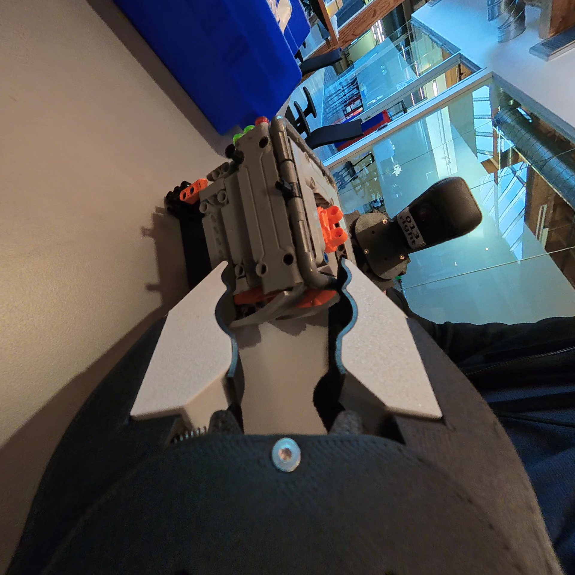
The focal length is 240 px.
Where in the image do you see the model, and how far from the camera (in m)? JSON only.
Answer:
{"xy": [265, 224], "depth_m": 0.129}

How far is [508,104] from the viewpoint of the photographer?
3164 mm

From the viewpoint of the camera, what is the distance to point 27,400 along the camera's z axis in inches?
3.83

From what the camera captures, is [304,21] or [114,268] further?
[304,21]

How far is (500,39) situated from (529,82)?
3.788 feet

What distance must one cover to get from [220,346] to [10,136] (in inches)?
5.82

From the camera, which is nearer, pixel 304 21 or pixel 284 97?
pixel 284 97

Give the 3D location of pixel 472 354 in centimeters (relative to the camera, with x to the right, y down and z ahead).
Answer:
(29.8, 10.8, 38.9)

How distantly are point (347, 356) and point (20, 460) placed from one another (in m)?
0.129

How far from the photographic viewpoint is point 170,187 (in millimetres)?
187

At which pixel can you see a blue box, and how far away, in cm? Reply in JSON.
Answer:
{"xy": [218, 55], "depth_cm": 20.3}

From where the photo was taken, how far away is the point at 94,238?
13.3 cm

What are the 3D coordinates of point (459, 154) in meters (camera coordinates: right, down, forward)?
(2.423, -1.869, 3.403)

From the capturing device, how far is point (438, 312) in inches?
108.00

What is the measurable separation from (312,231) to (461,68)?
566.6 centimetres

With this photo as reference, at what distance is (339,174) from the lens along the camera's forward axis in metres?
4.069

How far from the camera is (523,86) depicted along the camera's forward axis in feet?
8.562

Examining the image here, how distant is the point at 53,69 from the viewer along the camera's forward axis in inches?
5.48

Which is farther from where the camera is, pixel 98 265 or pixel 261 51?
pixel 261 51
